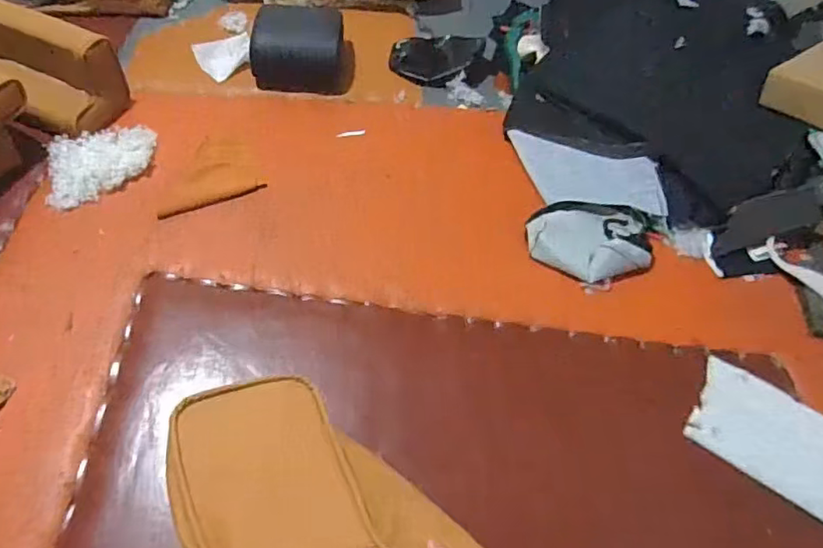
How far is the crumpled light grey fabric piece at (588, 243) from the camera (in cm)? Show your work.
Endpoints: (526, 243), (651, 244)
True span ≈ 21.3 cm
Apparent span = sqrt((651 - 526)^2 + (244 - 243)^2) = 125 px
Focal length ≈ 590 px
Depth = focal length * true span / apparent span = 590 * 21.3 / 125 = 100.5 cm
